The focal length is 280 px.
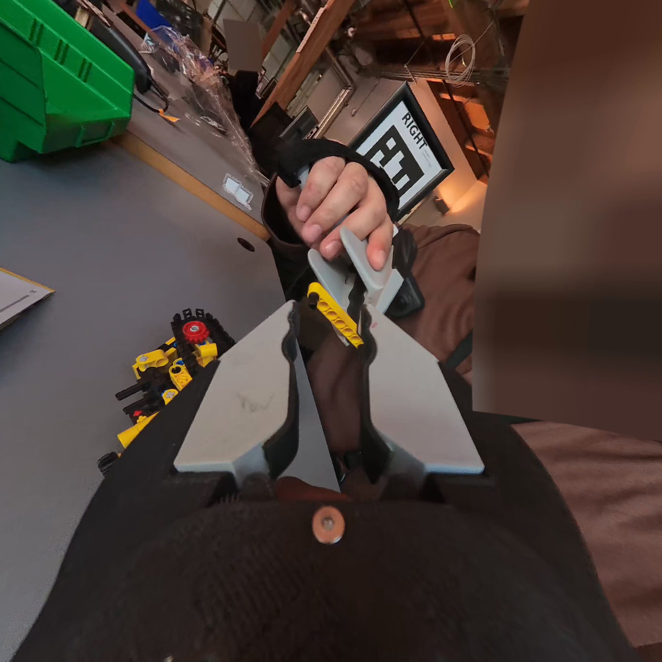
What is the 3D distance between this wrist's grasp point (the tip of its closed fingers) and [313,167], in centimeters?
11.5

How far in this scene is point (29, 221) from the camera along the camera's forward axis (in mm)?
220

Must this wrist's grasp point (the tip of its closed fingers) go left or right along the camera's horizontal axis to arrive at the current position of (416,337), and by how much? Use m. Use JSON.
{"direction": "right", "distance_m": 0.098}

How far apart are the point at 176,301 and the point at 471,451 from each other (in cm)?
28.5

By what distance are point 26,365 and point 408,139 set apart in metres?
0.828

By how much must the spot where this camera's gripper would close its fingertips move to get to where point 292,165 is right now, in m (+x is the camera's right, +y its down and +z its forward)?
(-0.028, -0.107, 0.052)

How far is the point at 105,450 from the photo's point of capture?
15.4cm

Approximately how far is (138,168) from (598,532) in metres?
0.643

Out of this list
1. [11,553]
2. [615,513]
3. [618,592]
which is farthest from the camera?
[615,513]

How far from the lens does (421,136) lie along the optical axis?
701 millimetres

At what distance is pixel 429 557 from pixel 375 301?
14.7 centimetres

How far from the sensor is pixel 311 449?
26.5 cm

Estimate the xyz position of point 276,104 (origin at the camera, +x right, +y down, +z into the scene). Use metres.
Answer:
(-0.524, -2.159, 2.645)

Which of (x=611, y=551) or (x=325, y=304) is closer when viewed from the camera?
(x=325, y=304)

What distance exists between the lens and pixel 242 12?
4760mm

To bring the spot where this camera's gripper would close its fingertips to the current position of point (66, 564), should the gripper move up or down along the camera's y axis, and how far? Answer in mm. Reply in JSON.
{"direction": "down", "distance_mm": 56}

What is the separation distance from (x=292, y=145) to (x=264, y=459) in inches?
8.58

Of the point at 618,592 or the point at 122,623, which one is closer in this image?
the point at 122,623

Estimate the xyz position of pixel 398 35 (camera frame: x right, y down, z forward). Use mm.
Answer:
(1003, -4399, 4133)

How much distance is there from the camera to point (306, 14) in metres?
4.859

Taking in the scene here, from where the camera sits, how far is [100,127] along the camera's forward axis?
0.315m

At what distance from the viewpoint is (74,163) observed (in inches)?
12.26

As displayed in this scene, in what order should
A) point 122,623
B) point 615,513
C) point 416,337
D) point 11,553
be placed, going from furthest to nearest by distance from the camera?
point 416,337, point 615,513, point 11,553, point 122,623

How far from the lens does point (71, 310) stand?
195 mm

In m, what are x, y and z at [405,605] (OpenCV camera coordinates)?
(0.011, 0.041, 0.041)

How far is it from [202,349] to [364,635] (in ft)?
0.487

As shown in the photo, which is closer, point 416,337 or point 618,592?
point 618,592
